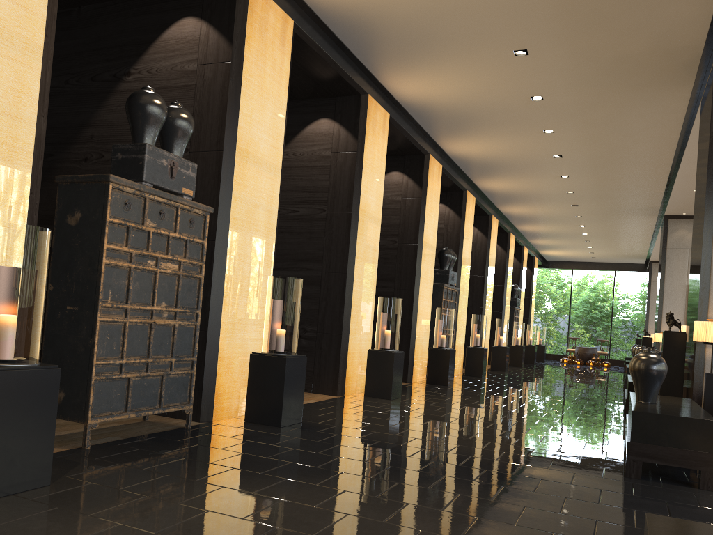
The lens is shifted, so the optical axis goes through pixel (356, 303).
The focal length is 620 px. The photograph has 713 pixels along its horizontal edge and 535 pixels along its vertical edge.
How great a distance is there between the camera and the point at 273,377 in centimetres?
573

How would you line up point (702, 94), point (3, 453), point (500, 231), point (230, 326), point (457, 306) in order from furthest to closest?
point (500, 231) > point (457, 306) > point (702, 94) > point (230, 326) > point (3, 453)

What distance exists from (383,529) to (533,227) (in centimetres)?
1742

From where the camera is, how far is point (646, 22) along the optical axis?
645 cm

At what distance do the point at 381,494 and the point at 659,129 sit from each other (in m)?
8.39

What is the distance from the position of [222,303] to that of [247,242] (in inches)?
27.3

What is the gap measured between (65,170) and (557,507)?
572 cm

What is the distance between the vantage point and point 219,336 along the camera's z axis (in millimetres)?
5728

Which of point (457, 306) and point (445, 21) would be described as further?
point (457, 306)

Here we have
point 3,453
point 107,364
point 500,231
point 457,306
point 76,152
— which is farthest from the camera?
point 500,231

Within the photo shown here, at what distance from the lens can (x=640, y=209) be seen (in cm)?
1543

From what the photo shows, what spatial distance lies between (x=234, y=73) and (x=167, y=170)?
1.48 meters

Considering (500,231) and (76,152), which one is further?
(500,231)

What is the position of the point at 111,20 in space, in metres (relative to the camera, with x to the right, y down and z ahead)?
(-2.53, -2.92, 6.34)

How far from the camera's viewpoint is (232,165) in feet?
18.9

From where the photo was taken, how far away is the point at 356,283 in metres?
8.55

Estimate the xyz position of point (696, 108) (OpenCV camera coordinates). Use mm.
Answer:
(4615, -2654, 8363)

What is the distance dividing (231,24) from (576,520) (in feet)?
16.6

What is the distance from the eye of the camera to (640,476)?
4.70 m

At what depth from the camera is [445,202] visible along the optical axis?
550 inches

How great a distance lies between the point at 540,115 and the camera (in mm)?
9409

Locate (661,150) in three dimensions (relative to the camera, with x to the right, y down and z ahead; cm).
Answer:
(528, -265, 1066)

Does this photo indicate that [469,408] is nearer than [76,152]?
No
